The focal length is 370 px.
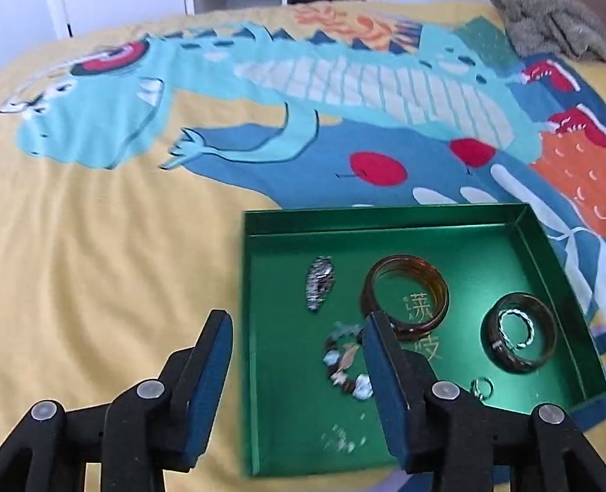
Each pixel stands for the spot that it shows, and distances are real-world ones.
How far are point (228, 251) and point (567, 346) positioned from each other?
1.111 ft

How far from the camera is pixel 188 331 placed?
0.284m

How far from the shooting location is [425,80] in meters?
0.561

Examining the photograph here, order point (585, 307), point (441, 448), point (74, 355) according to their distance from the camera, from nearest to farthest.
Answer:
point (441, 448), point (74, 355), point (585, 307)

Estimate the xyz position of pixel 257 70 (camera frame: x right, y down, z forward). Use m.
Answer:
(-0.077, -0.296, 0.569)

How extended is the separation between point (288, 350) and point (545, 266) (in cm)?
26.8

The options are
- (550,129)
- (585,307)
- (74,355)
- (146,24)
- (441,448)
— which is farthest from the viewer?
(146,24)

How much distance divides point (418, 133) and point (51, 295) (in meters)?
0.466

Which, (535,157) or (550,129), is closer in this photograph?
(535,157)

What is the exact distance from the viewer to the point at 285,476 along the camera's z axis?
21.8 centimetres

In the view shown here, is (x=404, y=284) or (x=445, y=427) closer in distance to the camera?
(x=445, y=427)

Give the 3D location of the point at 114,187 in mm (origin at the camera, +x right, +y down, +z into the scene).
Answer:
(-217, -65, 381)

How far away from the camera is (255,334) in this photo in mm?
286

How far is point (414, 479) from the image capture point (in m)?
0.216

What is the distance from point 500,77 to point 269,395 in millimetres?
698

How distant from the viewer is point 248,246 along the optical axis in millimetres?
326

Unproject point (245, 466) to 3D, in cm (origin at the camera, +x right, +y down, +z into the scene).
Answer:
(-3.9, 15.1, 21.8)

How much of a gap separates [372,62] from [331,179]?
34.8 centimetres

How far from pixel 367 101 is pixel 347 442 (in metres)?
0.442

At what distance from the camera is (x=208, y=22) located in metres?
0.792

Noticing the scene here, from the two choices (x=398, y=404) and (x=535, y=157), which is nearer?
(x=398, y=404)

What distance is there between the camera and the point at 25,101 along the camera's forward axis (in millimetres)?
548

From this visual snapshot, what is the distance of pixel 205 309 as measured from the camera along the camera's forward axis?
29.6 centimetres
